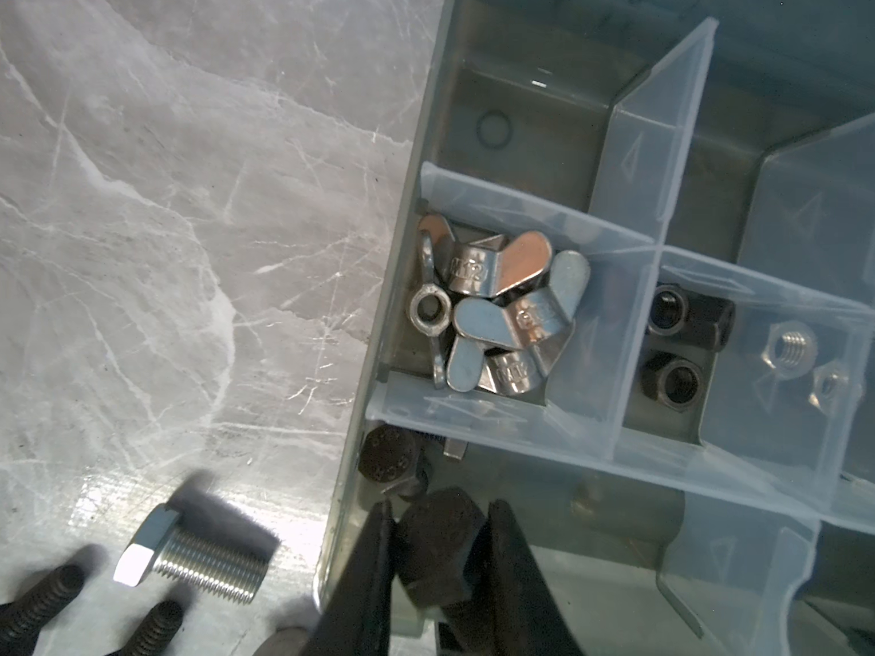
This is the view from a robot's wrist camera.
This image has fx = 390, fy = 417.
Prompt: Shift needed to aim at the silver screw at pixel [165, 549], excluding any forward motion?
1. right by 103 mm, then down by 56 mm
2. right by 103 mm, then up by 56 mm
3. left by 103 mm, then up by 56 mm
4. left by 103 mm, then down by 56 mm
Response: 4

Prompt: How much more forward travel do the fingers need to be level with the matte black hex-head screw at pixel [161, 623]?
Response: 22 mm

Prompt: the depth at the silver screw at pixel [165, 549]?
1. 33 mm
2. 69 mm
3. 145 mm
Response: 3

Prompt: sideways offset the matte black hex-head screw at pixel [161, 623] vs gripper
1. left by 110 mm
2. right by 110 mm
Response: 1

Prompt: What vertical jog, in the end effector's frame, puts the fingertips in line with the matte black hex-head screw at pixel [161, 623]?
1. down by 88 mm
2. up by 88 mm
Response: 1

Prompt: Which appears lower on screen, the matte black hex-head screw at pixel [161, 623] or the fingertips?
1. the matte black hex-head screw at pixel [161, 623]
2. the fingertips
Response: 1

